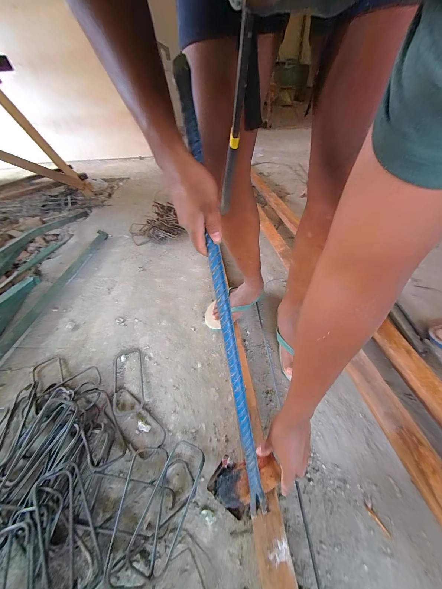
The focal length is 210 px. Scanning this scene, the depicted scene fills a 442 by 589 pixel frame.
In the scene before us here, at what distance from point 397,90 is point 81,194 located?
214.4cm

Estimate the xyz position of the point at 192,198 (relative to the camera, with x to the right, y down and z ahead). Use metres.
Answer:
(-0.039, -0.128, 0.285)

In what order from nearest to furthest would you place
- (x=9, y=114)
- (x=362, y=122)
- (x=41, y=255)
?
(x=362, y=122), (x=41, y=255), (x=9, y=114)

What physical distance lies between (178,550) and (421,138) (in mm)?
675

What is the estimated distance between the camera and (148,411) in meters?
0.581

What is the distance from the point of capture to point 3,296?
85.3 cm

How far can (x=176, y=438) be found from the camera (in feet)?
1.748

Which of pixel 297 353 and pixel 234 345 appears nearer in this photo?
pixel 297 353

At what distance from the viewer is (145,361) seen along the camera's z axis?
692mm

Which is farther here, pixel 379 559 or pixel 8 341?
pixel 8 341

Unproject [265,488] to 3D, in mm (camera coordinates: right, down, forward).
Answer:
(84, 373, 409)

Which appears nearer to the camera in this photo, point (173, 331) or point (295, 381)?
point (295, 381)

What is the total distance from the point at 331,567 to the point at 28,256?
5.625 ft

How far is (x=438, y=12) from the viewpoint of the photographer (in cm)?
10.5

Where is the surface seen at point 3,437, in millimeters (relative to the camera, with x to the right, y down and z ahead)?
(-560, 368, 549)

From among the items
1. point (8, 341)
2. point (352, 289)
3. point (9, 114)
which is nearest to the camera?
point (352, 289)

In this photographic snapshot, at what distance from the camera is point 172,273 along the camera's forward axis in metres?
0.996

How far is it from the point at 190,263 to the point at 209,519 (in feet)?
2.842

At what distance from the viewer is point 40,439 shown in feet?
1.769

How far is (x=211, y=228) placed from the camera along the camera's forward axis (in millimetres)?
323

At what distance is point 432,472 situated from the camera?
1.267 ft

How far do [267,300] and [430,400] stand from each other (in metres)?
0.515

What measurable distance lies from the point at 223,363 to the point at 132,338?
33.9cm
